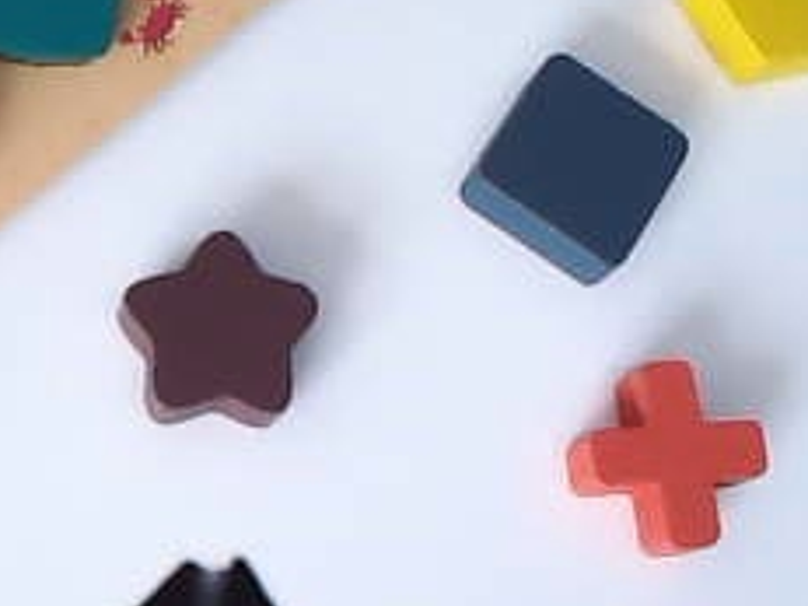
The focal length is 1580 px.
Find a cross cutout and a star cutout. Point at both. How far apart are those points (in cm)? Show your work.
Cross cutout: at (669, 457), depth ~ 27.5 cm
Star cutout: at (218, 324), depth ~ 26.4 cm
Difference across the image ~ 8.1 cm
Depth difference = 27.5 - 26.4 = 1.1 cm
Straight-line distance = sqrt(difference across the image**2 + depth difference**2) = sqrt(8.1**2 + 1.1**2) = 8.2 cm
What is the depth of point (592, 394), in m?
0.287
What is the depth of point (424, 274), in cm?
28.5
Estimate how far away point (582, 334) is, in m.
0.290
